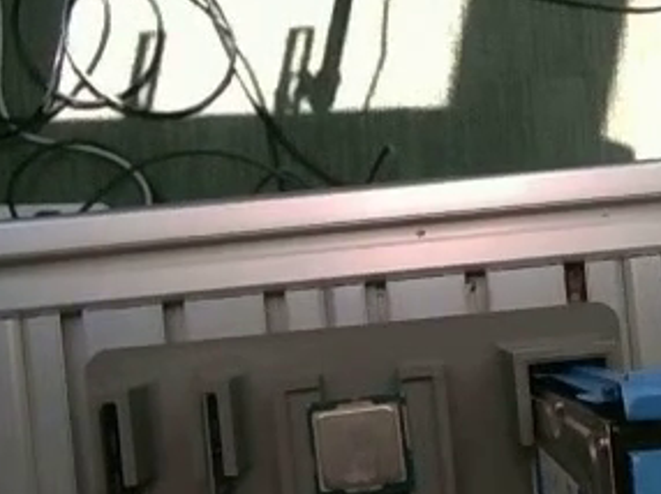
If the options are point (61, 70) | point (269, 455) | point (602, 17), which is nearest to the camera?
point (269, 455)

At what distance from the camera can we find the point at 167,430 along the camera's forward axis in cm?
35.8

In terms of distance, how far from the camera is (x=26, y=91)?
128.2cm

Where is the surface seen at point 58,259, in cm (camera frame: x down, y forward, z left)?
(0.6, 38.1, 10.5)

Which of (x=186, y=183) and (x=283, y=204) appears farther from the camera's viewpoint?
(x=186, y=183)

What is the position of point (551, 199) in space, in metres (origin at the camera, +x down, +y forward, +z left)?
(-0.019, 0.360, -0.088)

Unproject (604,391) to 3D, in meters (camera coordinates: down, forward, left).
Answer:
(0.038, 0.230, -0.071)

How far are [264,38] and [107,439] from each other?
972mm

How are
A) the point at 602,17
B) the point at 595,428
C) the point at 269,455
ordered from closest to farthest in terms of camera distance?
the point at 595,428, the point at 269,455, the point at 602,17

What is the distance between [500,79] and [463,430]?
92.7 cm

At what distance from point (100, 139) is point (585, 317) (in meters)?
1.009

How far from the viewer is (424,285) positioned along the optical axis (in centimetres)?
36.3

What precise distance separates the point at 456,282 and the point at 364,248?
0.039m

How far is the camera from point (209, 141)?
4.088ft

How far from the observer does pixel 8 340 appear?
379 mm

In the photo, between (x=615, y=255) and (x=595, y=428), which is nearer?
(x=595, y=428)

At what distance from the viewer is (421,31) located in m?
1.226

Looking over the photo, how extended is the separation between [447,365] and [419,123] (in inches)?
35.20

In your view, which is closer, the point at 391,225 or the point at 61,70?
the point at 391,225

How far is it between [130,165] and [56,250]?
89.6 centimetres

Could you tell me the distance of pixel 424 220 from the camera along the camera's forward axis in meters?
0.367

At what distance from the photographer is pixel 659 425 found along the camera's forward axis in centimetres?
20.0

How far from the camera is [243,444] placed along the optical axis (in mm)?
349
